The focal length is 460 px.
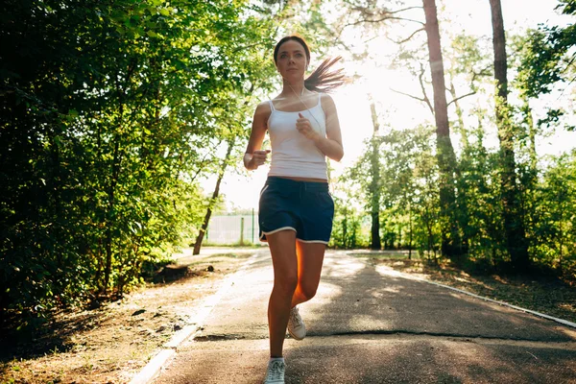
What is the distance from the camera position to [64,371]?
12.1ft

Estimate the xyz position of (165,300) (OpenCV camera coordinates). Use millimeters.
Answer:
(-1886, 1664, 7086)

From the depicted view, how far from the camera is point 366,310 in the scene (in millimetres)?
5652

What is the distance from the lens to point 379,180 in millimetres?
15102

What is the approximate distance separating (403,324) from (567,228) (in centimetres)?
688

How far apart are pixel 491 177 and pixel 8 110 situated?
9.80 meters

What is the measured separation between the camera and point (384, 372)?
3260 millimetres

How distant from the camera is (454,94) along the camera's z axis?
2527 centimetres

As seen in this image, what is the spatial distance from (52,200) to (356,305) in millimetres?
3808

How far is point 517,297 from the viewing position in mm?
7742

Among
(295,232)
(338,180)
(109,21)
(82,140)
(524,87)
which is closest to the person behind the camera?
(295,232)

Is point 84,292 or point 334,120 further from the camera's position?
point 84,292

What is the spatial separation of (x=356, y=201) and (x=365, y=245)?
320cm

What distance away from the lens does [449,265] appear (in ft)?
43.4

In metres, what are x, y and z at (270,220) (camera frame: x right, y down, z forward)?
(-0.12, 0.19, 3.08)

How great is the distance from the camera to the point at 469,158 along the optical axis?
11172 mm

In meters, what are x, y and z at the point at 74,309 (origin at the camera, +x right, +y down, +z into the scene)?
(-2.93, 1.61, 6.30)

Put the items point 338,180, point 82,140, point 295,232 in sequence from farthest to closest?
point 338,180
point 82,140
point 295,232

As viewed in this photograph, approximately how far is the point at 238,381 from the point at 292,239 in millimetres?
1043

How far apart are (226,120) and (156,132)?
1822 millimetres

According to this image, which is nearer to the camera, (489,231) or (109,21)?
(109,21)

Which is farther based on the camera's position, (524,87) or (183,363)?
(524,87)

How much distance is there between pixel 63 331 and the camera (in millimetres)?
5160
